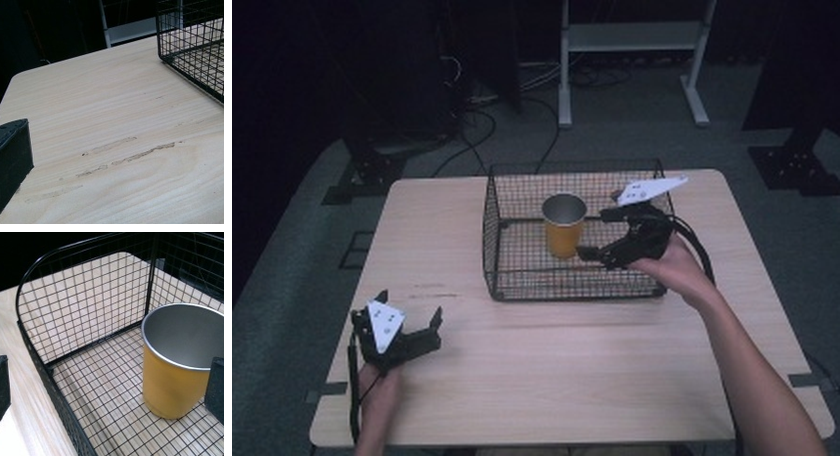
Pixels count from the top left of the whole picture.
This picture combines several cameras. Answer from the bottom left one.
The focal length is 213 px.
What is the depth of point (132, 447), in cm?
23.6
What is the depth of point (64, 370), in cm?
31.9
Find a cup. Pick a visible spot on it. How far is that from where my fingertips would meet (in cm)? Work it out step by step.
Where the fingertips would meet: at (102, 359), depth ~ 11.2 cm
Cup: at (177, 377), depth ~ 17.4 cm
Ahead = object depth - fingertip depth = 17.4 - 11.2 = 6.2 cm
Right of the fingertips ~ 6.6 cm
Down from the fingertips ~ 1.8 cm
Total distance = sqrt(ahead**2 + right**2 + down**2) = sqrt(6.2**2 + 6.6**2 + 1.8**2) = 9.2 cm
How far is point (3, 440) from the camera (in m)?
0.256
